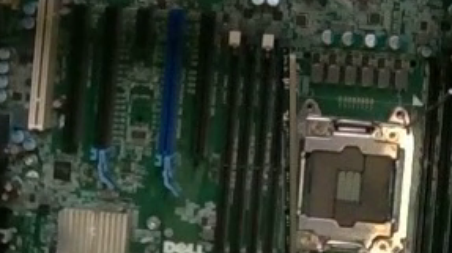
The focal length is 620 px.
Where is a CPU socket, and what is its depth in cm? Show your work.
Position in the image: (355, 192)
Edge pixels: (349, 250), (360, 120)
Size in the image = √((360 - 349)² + (250 - 120)²) = 130 px
Actual size ≈ 8.1 cm
Distance from the camera = focal length × actual size / size in the image = 620 × 8.1 / 130 = 38.6 cm
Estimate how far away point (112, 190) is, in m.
0.40
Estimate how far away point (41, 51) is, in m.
0.39
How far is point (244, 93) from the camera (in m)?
0.39
